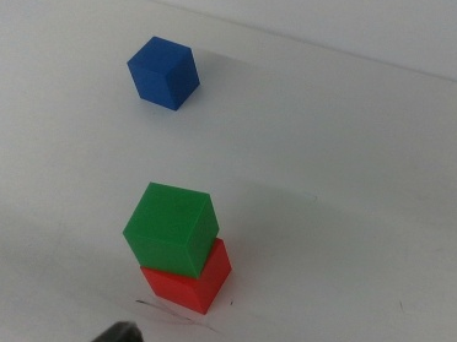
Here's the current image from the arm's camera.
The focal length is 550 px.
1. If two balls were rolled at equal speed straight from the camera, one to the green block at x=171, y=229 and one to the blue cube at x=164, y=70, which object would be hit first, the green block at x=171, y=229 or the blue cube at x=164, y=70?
the green block
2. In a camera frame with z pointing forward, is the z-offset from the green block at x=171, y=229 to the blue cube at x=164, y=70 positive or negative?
positive
